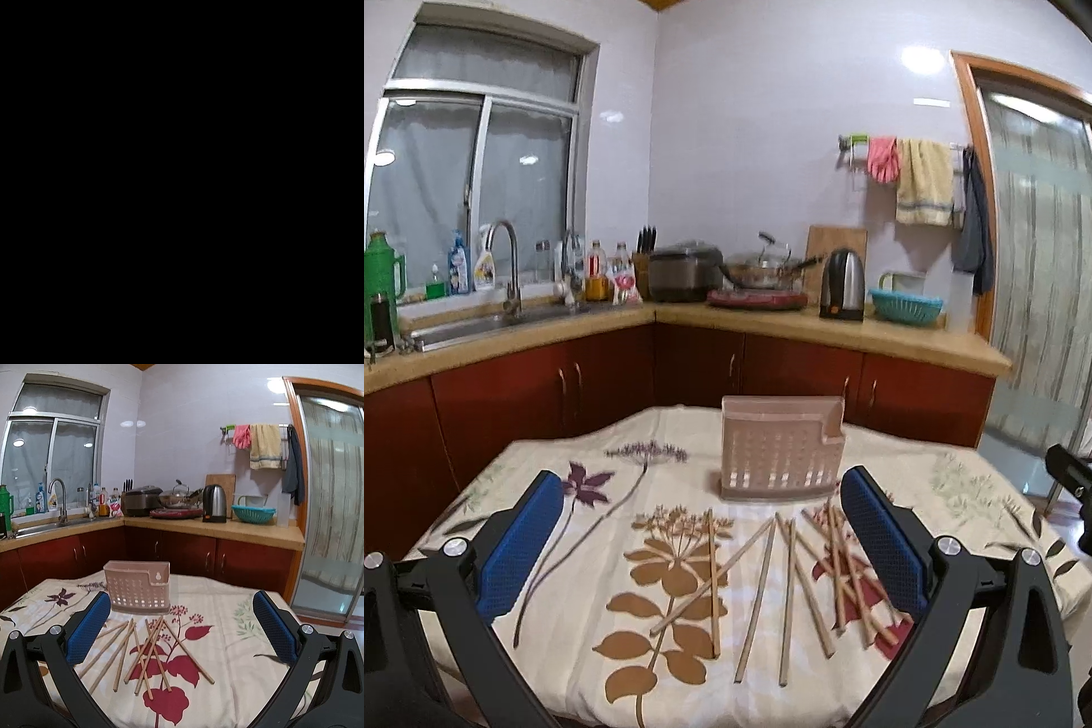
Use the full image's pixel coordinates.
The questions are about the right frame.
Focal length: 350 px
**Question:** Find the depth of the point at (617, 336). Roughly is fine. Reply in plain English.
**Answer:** It's roughly 107 cm from the lens.

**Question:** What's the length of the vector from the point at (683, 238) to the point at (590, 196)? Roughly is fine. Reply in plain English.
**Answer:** I get 54 cm.

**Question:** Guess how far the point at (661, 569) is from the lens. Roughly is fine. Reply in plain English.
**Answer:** 35 cm from the camera.

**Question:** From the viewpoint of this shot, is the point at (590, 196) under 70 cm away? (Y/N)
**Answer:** N.

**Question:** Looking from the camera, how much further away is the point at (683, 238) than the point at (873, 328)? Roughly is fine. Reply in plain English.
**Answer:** Something like 78 cm.

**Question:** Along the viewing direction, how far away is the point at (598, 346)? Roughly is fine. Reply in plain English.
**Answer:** Roughly 100 cm.

